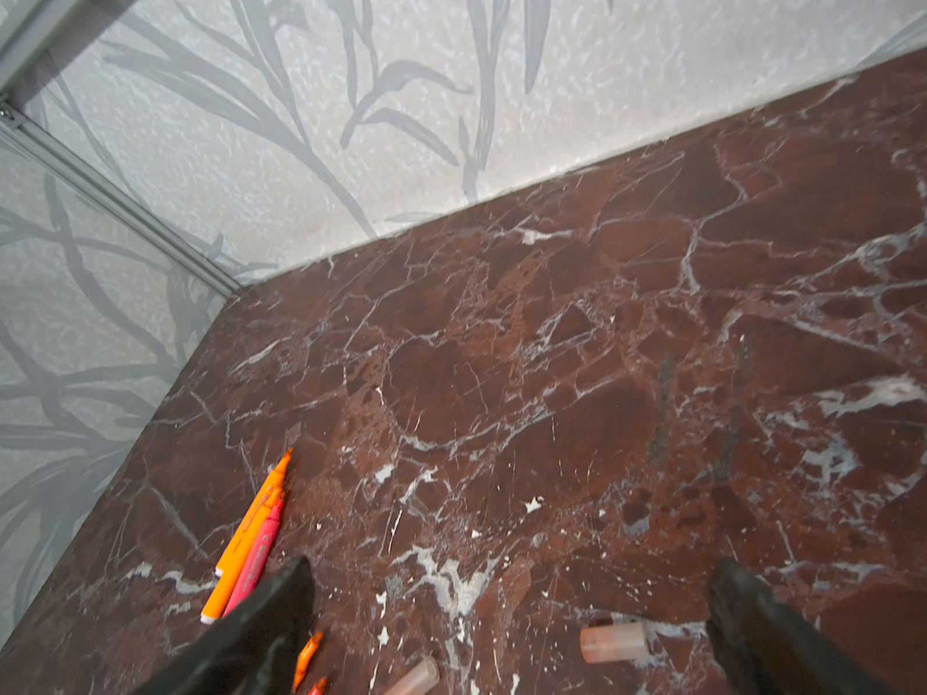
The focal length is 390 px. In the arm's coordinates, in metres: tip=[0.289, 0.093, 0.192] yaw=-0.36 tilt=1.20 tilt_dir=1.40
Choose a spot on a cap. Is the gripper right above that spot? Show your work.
Cap: at (615, 643)
Going straight down, the gripper lands at: (639, 639)
Error right in the picture ≈ -0.014 m
Error up in the picture ≈ -0.001 m
Picture right, in the arm's axes = (cos(yaw), sin(yaw)) = (cos(-0.36), sin(-0.36)) = (0.936, -0.352)
Picture up, in the arm's axes = (-sin(yaw), cos(yaw)) = (0.352, 0.936)
Move = error right × picture right + error up × picture up = -0.014 × (0.936, -0.352) + (-0.001) × (0.352, 0.936) = (-0.013, 0.004) m
New position = tip + move = (0.289, 0.093) + (-0.013, 0.004) = (0.276, 0.097) m
Length of the move = √((-0.013)² + 0.004²) = 0.014 m
Lined up (within 0.02 m)? 0.014 < 0.02, so yes
